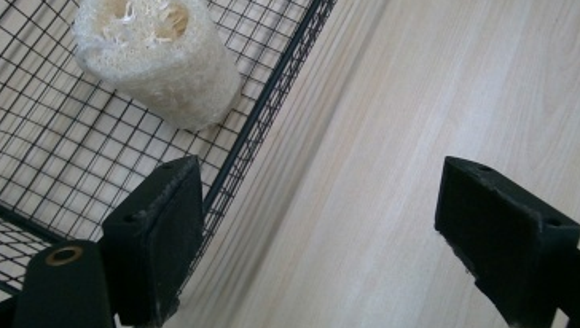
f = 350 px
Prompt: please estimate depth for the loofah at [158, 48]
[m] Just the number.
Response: 0.152

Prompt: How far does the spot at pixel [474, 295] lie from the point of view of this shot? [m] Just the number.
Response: 0.220

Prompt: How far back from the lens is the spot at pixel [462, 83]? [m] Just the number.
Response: 0.246

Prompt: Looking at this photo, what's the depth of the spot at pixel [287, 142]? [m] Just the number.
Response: 0.232

